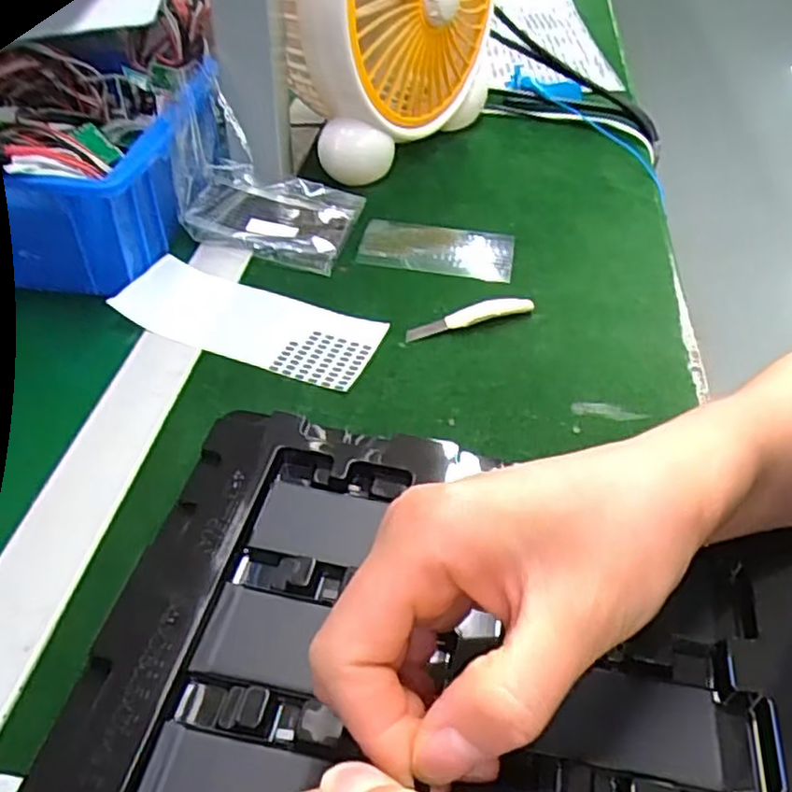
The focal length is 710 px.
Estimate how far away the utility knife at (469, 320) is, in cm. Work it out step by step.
Edges: (405, 334), (533, 302)
Real size parallel to the image plane ≈ 8.4 cm
Size in the image = √((533 − 405)² + (334 − 302)²) = 132 px
Distance = focal length × real size / size in the image = 710 × 8.4 / 132 = 45.2 cm
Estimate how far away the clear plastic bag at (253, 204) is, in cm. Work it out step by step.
Edges: (174, 104), (339, 254)
Real size parallel to the image plane ≈ 15.5 cm
Size in the image = √((339 − 174)² + (254 − 104)²) = 223 px
Distance = focal length × real size / size in the image = 710 × 15.5 / 223 = 49.3 cm
